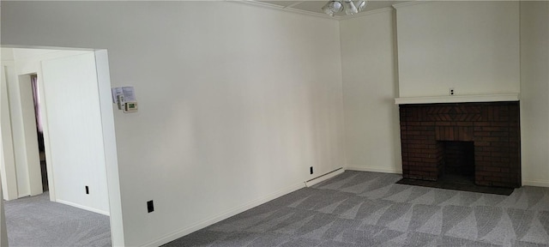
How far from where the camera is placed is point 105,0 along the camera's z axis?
129 inches

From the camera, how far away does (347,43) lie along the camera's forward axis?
20.6 ft

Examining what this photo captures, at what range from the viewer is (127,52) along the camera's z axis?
11.2 feet

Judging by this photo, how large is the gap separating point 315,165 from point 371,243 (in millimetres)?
2410

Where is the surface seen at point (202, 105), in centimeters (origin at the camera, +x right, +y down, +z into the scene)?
(-75, -18, 408)

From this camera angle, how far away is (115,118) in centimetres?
334

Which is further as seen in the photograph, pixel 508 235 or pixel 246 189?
pixel 246 189

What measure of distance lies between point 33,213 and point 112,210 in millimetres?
2191

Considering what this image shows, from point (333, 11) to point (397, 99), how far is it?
1936mm

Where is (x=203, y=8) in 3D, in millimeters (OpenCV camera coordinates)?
(-738, -1204, 4098)

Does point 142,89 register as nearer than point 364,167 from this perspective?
Yes

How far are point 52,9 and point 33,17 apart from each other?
16 cm

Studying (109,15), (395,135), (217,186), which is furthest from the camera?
(395,135)

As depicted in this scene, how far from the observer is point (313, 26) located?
5781 millimetres

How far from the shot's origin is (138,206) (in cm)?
353

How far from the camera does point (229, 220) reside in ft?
13.9

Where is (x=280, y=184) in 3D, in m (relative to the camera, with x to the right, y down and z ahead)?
(0.08, 0.80, 5.14)

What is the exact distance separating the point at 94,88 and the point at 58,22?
71.0 inches

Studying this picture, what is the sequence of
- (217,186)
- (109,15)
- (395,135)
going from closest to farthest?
(109,15) < (217,186) < (395,135)

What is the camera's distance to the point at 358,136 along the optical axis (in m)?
6.32

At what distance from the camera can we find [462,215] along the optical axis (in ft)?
13.1

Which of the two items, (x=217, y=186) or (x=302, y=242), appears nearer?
(x=302, y=242)

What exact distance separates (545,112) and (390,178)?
2.08 metres
